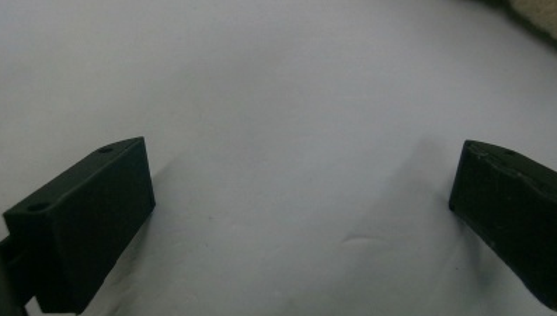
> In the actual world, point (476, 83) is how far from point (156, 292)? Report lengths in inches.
5.3
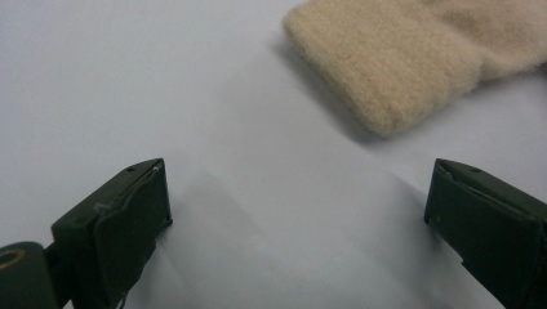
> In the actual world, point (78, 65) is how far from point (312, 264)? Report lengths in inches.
5.5
